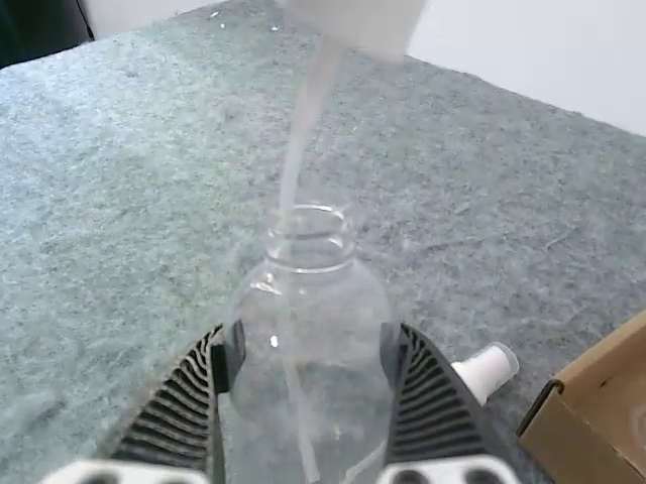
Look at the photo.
Camera distance of point (407, 456)? Answer in a sentence.
=> I'd estimate 84 mm.
Camera distance of point (422, 350)? Answer in a sentence.
=> I'd estimate 112 mm.
Camera distance of point (467, 447)? Answer in a sentence.
=> I'd estimate 83 mm.
Camera distance of point (172, 390)? Answer in a sentence.
=> I'd estimate 97 mm.
Camera distance of point (449, 450)? Answer in a sentence.
=> I'd estimate 84 mm.
Camera distance of point (220, 378)? Answer in a sentence.
=> I'd estimate 114 mm.
How far away from the viewer does point (433, 453) sit? Answer in a sentence.
=> The depth is 83 mm.
